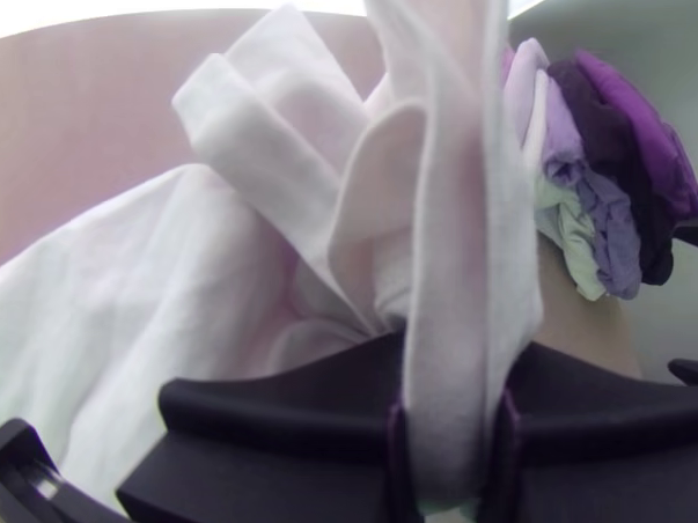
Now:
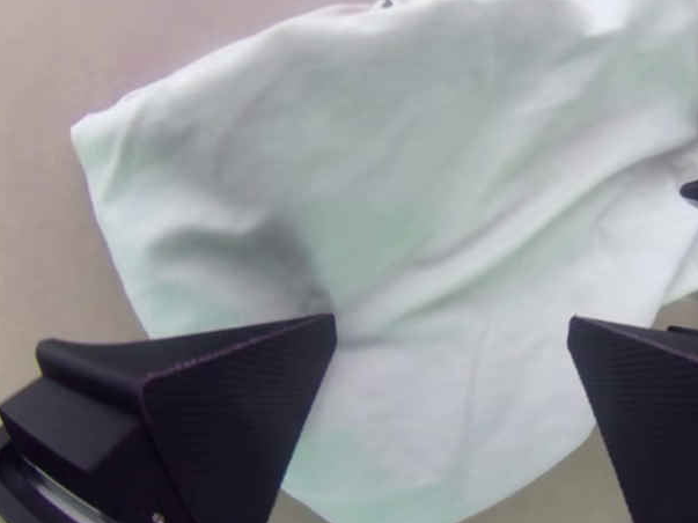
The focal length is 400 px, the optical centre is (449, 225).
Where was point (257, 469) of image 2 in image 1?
on the gripper
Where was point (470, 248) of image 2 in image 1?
hidden
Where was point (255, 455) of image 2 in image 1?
on the gripper
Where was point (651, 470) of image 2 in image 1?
on the gripper
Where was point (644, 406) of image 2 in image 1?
on the gripper
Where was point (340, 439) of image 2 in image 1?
out of view
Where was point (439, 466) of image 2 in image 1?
out of view
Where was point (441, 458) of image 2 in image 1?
out of view
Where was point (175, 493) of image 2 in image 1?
on the gripper
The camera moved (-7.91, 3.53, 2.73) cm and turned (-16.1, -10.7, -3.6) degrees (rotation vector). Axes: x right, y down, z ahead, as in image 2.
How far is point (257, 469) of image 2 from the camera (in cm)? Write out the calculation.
Match in image 1: it moves with the camera, so can't triangulate
Depth: about 6.3 cm
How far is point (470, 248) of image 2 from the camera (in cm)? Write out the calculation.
Match in image 1: hidden, so can't triangulate
Depth: about 13.0 cm
